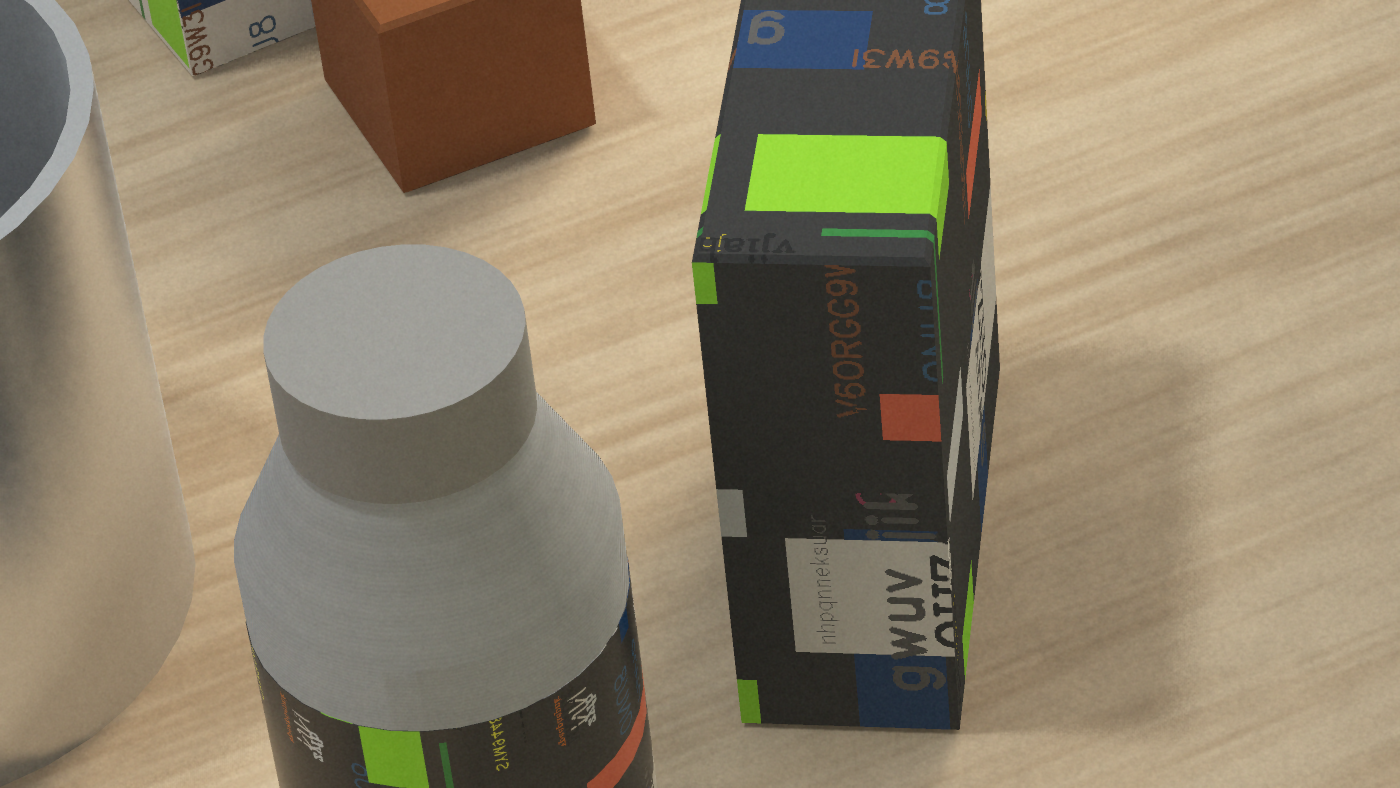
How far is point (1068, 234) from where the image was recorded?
69.6 centimetres

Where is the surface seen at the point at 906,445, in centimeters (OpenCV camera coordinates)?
(2.6, 0.6, 58.8)

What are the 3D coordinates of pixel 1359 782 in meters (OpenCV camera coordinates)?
(0.086, 0.050, 0.610)

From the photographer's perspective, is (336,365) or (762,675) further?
(762,675)

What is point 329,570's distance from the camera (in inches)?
21.19

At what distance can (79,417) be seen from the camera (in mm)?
607

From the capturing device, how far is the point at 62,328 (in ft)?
1.960

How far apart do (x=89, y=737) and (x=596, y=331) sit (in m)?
0.102

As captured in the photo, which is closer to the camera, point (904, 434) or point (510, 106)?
point (904, 434)

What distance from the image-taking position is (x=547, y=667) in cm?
54.5

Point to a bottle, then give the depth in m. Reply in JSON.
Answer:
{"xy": [433, 546], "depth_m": 0.535}

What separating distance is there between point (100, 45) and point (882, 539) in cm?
20.4

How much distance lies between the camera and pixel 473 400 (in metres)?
0.526

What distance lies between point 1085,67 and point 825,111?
0.466ft

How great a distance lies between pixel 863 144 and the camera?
1.919ft

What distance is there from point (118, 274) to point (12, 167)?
1.65 inches

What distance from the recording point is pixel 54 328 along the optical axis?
596mm
